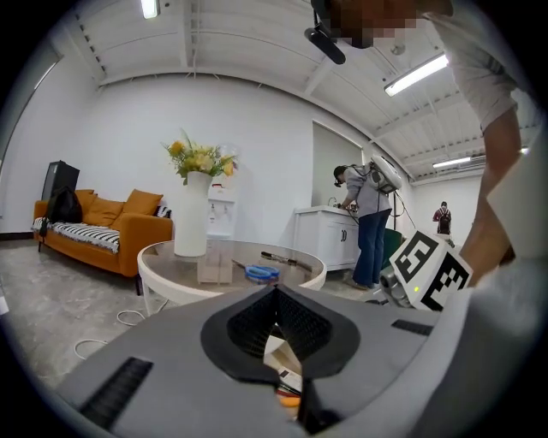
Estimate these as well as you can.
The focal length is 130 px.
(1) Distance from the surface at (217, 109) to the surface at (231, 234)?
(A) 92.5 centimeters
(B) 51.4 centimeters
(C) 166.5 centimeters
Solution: (C) 166.5 centimeters
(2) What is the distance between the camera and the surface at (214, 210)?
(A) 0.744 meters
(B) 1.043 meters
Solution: (B) 1.043 meters
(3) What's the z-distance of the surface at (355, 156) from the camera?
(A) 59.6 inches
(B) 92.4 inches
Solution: (B) 92.4 inches
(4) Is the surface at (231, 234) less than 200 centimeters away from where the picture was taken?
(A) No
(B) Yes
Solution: (B) Yes
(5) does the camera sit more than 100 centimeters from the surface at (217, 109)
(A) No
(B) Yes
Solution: (B) Yes
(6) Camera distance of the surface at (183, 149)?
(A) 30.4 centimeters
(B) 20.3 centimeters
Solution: (A) 30.4 centimeters
